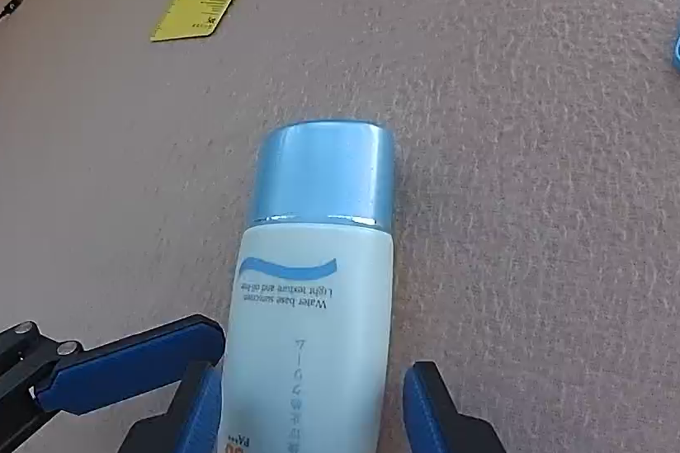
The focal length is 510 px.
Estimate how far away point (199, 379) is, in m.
0.112
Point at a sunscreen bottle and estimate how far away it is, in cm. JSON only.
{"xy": [308, 373], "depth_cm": 11.9}
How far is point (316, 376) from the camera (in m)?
0.118
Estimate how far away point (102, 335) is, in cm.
20.5
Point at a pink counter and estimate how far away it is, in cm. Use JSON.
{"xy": [597, 290], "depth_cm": 11.2}
